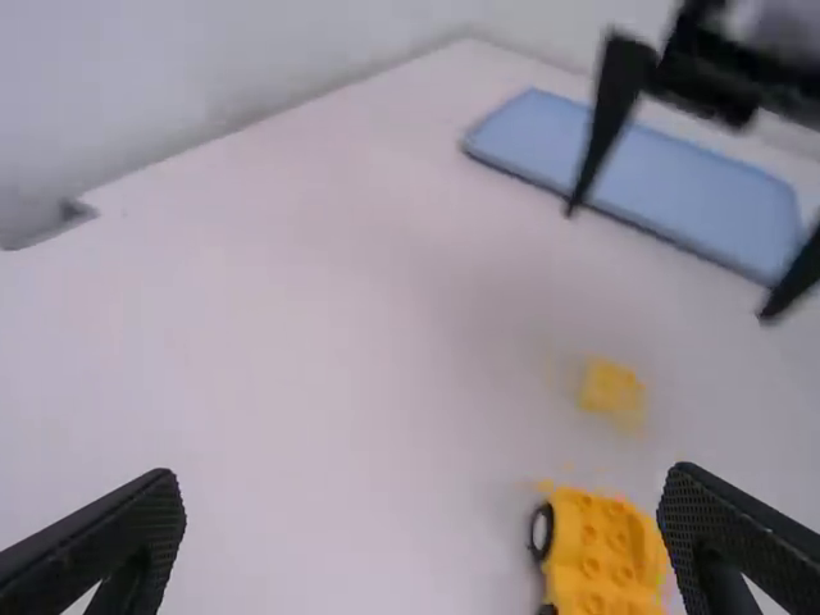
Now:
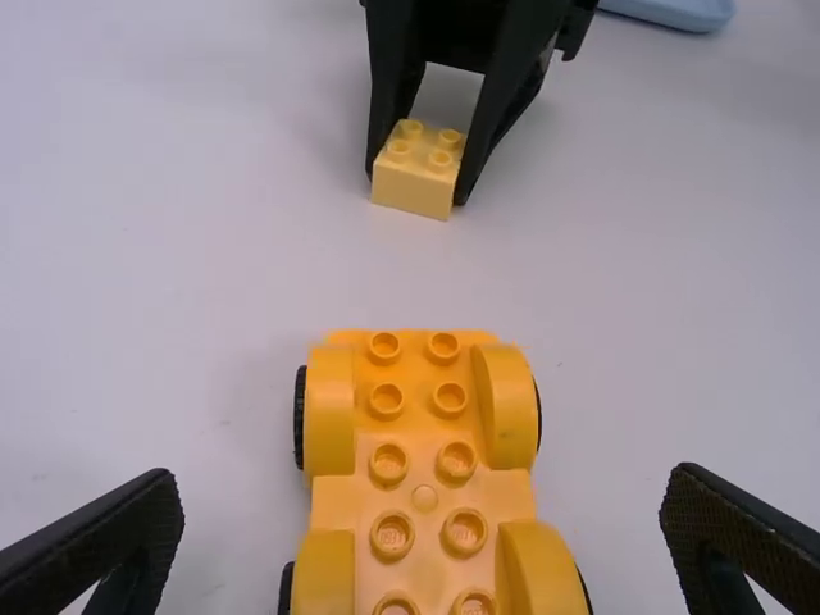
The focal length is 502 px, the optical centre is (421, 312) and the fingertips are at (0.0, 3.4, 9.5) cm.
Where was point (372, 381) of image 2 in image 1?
[581, 521]
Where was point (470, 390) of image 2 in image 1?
[629, 539]
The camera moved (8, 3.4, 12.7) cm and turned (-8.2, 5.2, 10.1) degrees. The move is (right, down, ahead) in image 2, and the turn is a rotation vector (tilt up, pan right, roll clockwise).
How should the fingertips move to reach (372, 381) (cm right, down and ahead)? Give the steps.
Same point in image 1: (581, 521)
Lens distortion: small
With the camera's turn undone = (581, 521) rotated by (8.2, -5.2, -10.1) degrees = (552, 412)
Disparity in x = 552 − 372 = 180 px
Pixels from centre = 552 − 421 = 131 px
Depth = (focal length × move right − pixels from centre × move ahead) ÷ disparity = (502 × 8 − 131 × 12.7) ÷ 180 = (4016 − 1663.7) ÷ 180 = 2352.3 ÷ 180 = 13.1 cm
Right of the camera = (x − centre x) × depth ÷ focal length = (372 − 421) × 13.1 ÷ 502 = -1.3 cm
Down from the camera = (y − centre y) × depth ÷ focal length = (381 − 312) × 13.1 ÷ 502 = 1.8 cm
Offset = (right, down, depth) − fingertips = (-1.3, 1.8, 13.1) − (0.0, 3.4, 9.5) = (-1.3, -1.6, 3.6) cm
Would the fingertips close on that exact spot? no
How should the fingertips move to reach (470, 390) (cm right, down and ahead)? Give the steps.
Same point in image 1: (629, 539)
Lens distortion: small
With the camera's turn undone = (629, 539) rotated by (8.2, -5.2, -10.1) degrees = (597, 419)
Disparity in x = 597 − 470 = 127 px
Pixels from centre = 597 − 421 = 176 px
Depth = (focal length × move right − pixels from centre × move ahead) ÷ disparity = (502 × 8 − 176 × 12.7) ÷ 127 = (4016 − 2235.2) ÷ 127 = 1780.8 ÷ 127 = 14.0 cm
Right of the camera = (x − centre x) × depth ÷ focal length = (470 − 421) × 14.0 ÷ 502 = 1.4 cm
Down from the camera = (y − centre y) × depth ÷ focal length = (390 − 312) × 14.0 ÷ 502 = 2.2 cm
Offset = (right, down, depth) − fingertips = (1.4, 2.2, 14.0) − (0.0, 3.4, 9.5) = (1.4, -1.2, 4.5) cm
Would the fingertips close on that exact spot? no
